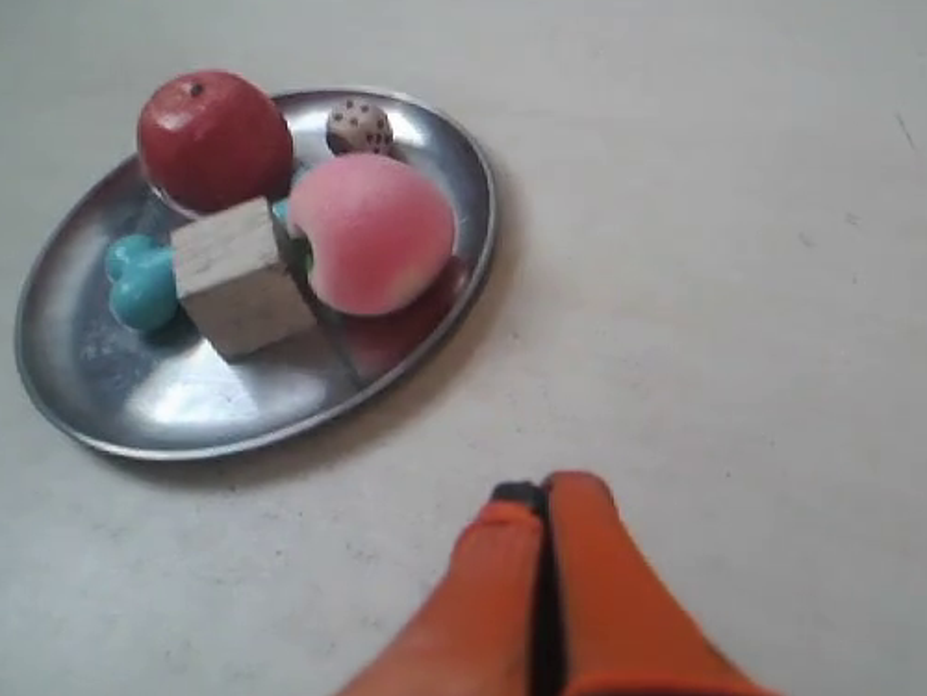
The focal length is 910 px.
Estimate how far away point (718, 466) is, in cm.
38.3
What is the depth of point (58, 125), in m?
0.628
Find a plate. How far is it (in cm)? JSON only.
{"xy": [149, 398], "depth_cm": 45.3}
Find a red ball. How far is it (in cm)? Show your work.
Position in the image: (214, 138)
Edge pixels: (139, 157), (283, 123)
Size in the image = √((283 - 139)² + (157 - 123)²) = 148 px
Physical size ≈ 7.6 cm
Depth = focal length × physical size / size in the image = 910 × 7.6 / 148 = 46.7 cm
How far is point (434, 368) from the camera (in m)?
0.442
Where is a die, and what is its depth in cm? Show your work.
Position in the image: (358, 125)
Edge pixels: (327, 126), (390, 126)
Size in the image = 390 - 327 = 63 px
Physical size ≈ 3.5 cm
Depth = focal length × physical size / size in the image = 910 × 3.5 / 63 = 50.6 cm
